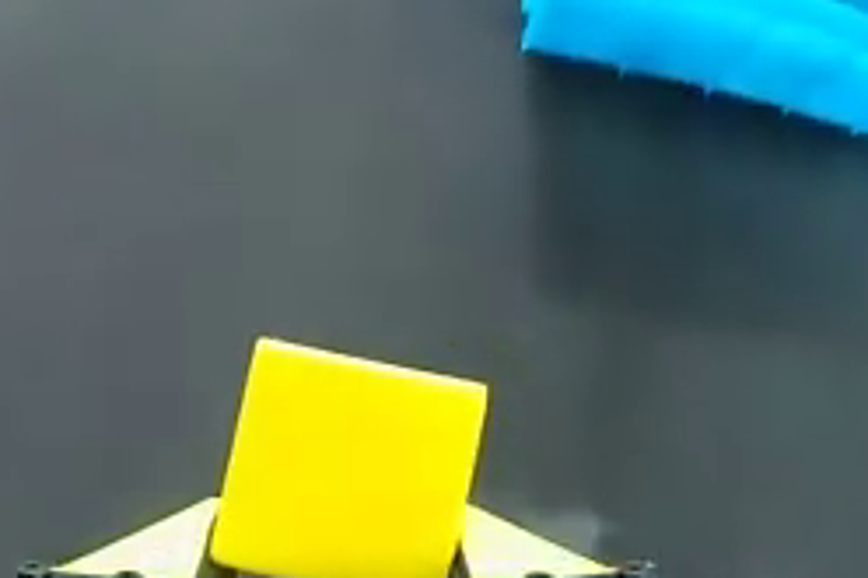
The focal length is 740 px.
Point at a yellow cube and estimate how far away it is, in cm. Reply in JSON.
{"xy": [355, 453], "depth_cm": 8.8}
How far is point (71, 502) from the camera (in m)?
0.221
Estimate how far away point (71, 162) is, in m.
0.253
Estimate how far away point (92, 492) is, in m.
0.222
